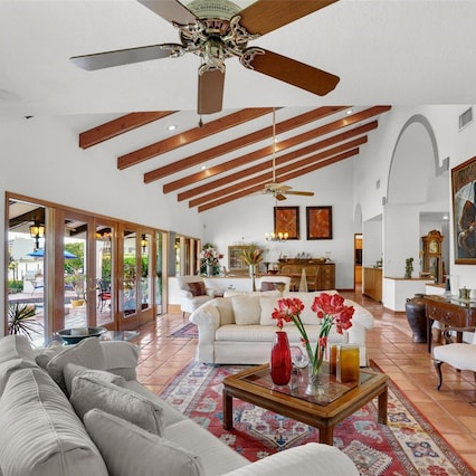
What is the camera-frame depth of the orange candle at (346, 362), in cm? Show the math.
Opposite edges: (348, 344), (348, 384)
Actual size parallel to the image plane ≈ 26.9 cm
Size in pixels = 384 - 344 = 40 px
Focal length ≈ 370 px
Depth = focal length × actual size / size in pixels = 370 × 26.9 / 40 = 248.8 cm
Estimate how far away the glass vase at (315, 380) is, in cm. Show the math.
Opposite edges: (319, 364), (316, 397)
Actual size parallel to the image plane ≈ 21.5 cm
Size in pixels = √((319 - 316)² + (397 - 364)²) = 33 px
Depth = focal length × actual size / size in pixels = 370 × 21.5 / 33 = 241.1 cm
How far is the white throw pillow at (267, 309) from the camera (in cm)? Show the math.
Opposite edges: (268, 297), (268, 325)
Actual size parallel to the image plane ≈ 33.9 cm
Size in pixels = 325 - 297 = 28 px
Depth = focal length × actual size / size in pixels = 370 × 33.9 / 28 = 448.0 cm
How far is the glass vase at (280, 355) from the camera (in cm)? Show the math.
Opposite edges: (281, 330), (280, 386)
Actual size parallel to the image plane ≈ 37.3 cm
Size in pixels = √((281 - 280)² + (386 - 330)²) = 56 px
Depth = focal length × actual size / size in pixels = 370 × 37.3 / 56 = 246.4 cm
